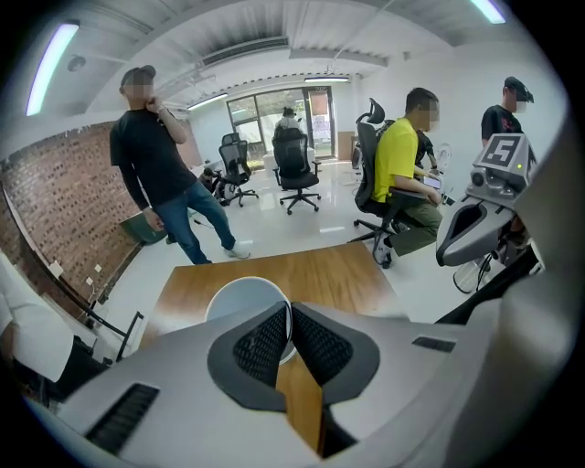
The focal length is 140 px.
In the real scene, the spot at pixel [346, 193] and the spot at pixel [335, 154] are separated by 10.7 ft, point to point.
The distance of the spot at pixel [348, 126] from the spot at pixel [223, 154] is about 14.5 ft.
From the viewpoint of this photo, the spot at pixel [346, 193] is 7.8 ft away.
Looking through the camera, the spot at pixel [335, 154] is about 15.4 ft away.
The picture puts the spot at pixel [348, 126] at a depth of 12.9 ft.
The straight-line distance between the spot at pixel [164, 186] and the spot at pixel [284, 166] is 5.4 ft.
